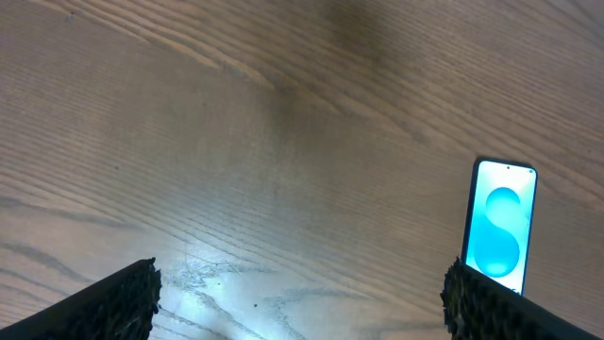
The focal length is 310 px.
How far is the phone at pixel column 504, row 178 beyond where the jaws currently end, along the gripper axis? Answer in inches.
9.3 in
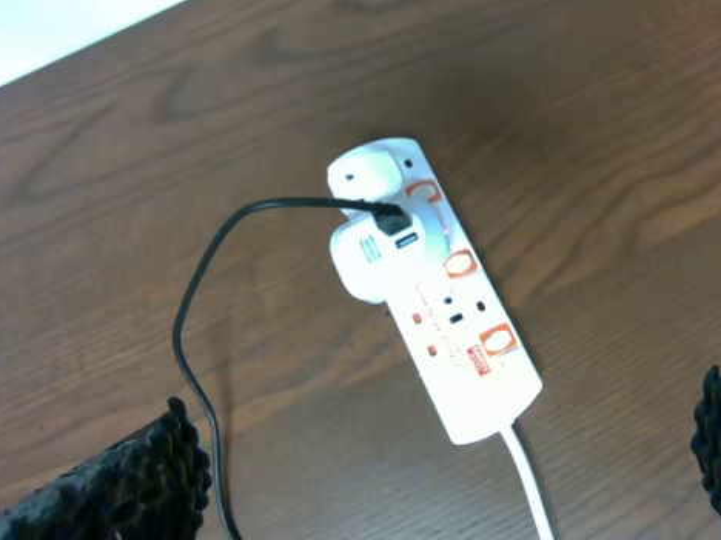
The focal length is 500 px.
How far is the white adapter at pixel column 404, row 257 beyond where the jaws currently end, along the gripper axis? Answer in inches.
7.6 in
